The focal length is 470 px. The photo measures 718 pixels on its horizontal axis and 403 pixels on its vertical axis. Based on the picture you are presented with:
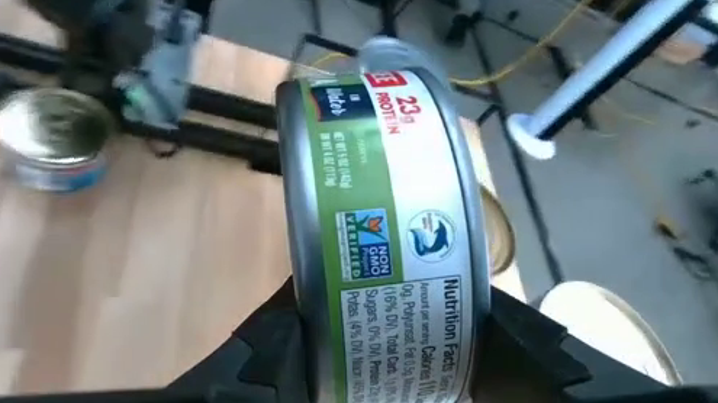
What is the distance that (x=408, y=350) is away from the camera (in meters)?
0.085

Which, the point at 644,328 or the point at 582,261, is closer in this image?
the point at 644,328

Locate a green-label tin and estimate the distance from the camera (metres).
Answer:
(385, 250), 0.082 metres

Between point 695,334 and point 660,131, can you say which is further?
point 660,131

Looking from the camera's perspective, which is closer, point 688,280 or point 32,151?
point 32,151

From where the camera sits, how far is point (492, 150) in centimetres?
232.4

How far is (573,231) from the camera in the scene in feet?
7.376

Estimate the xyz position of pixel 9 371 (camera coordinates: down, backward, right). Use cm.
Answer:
(12.0, -31.9, -24.6)

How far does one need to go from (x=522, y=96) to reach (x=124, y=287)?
2.717 meters

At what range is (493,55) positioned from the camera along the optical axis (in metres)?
2.879

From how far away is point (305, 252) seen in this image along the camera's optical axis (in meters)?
0.083

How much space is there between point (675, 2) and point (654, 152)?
1.502m

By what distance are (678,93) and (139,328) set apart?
15.330 feet

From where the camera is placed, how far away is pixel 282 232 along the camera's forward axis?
48.5 centimetres

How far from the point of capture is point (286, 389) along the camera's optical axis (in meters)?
0.064

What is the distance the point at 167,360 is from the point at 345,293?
344 mm

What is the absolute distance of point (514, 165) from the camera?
2335 millimetres

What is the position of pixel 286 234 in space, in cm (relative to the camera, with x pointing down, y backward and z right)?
(3.4, -48.6, -7.5)
